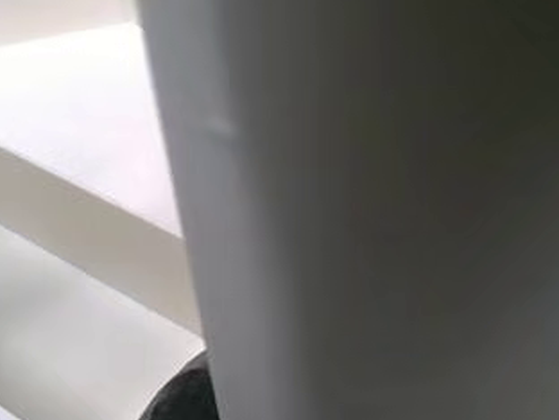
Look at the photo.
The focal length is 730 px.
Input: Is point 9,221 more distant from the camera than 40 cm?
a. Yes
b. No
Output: b
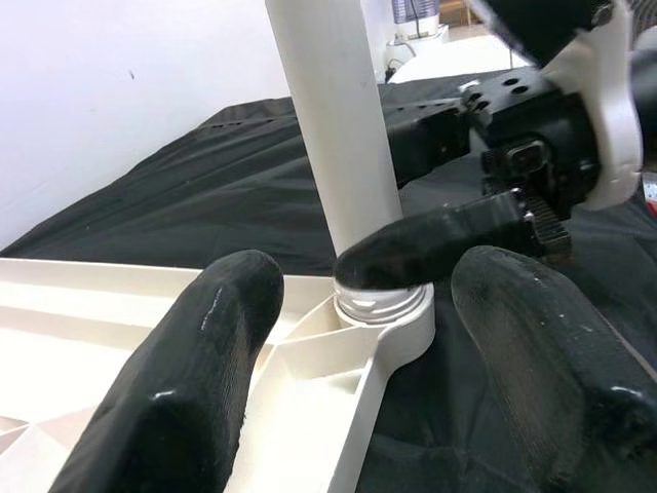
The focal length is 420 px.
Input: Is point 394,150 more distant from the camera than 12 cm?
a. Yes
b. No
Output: a
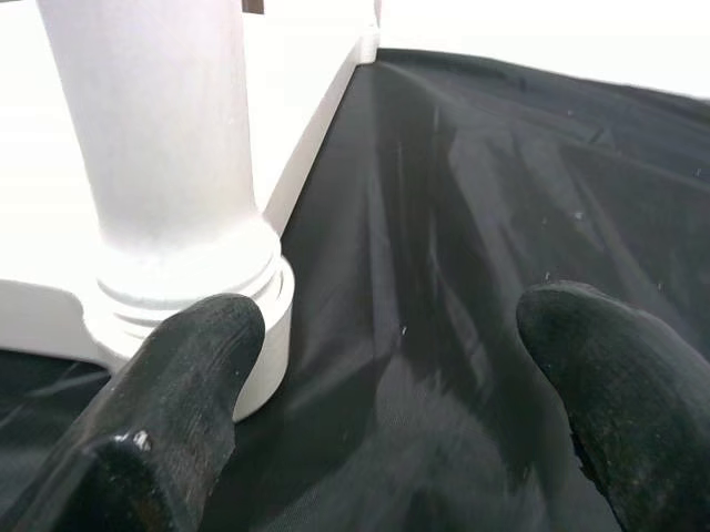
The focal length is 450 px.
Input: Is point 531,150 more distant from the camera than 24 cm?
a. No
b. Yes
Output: b
